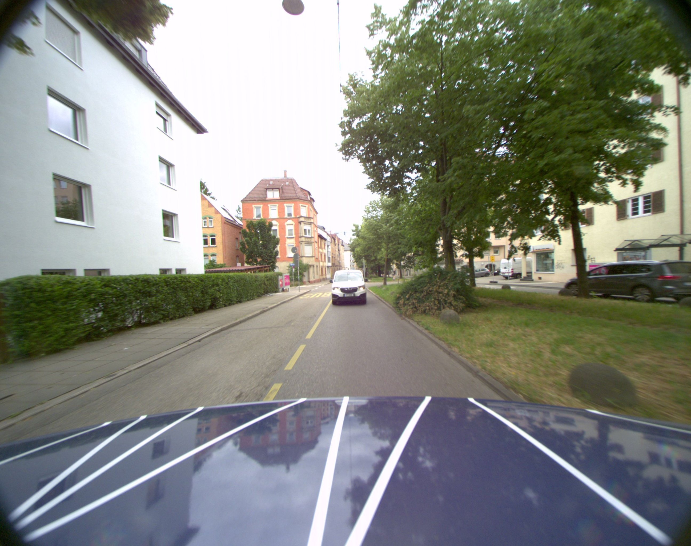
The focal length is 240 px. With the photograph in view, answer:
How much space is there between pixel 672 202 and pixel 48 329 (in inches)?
1049

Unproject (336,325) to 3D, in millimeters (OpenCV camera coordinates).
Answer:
(-359, 1630, 8008)

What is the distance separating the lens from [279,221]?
39.1m

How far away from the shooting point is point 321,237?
5432cm

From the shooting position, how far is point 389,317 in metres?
8.95

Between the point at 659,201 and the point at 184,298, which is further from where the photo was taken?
the point at 659,201

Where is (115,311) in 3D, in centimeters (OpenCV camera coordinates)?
(-640, 99, 669)

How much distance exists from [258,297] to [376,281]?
2127cm

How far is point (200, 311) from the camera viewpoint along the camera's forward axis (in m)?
11.0

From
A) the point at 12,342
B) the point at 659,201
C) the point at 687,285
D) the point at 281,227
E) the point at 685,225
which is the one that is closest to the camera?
the point at 12,342

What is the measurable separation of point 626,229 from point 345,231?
2411cm

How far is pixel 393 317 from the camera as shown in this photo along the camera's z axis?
8.93 metres

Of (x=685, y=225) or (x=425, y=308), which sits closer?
(x=425, y=308)

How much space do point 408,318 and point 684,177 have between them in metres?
18.6

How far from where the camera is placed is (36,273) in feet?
24.0

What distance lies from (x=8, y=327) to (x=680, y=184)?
89.0 ft

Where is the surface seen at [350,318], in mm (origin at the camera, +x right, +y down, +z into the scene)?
(117, 1555, 8905)

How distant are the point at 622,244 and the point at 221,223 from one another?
45.2 metres

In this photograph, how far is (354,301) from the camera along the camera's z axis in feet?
38.8

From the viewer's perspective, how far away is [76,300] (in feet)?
18.9

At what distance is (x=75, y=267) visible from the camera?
8369 millimetres

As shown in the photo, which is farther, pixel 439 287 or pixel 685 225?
pixel 685 225

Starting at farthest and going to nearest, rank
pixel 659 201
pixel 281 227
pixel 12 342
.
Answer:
pixel 281 227
pixel 659 201
pixel 12 342
